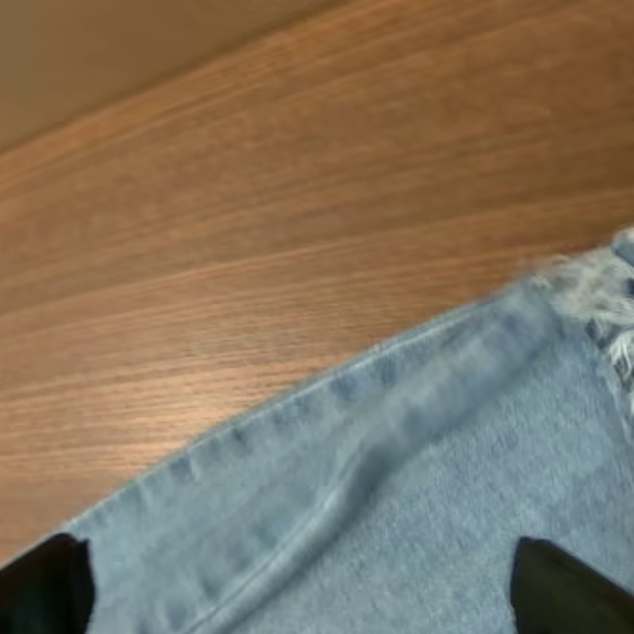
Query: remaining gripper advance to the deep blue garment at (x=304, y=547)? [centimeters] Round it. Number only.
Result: 9
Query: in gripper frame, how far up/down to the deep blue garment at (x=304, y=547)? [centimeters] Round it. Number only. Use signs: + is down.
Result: 8
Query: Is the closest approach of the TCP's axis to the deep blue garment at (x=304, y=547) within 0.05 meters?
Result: no
